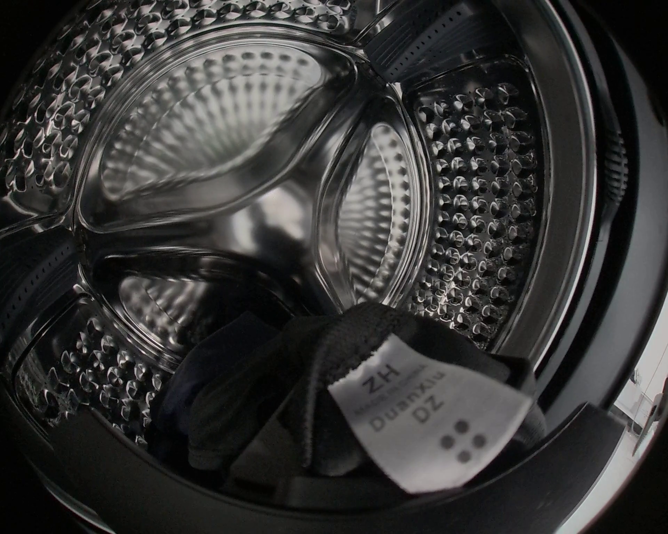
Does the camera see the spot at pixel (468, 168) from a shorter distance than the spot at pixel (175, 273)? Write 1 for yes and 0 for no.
0

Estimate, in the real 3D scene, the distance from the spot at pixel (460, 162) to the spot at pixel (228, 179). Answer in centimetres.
29.4 cm

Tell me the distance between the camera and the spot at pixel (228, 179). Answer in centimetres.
14.3 cm

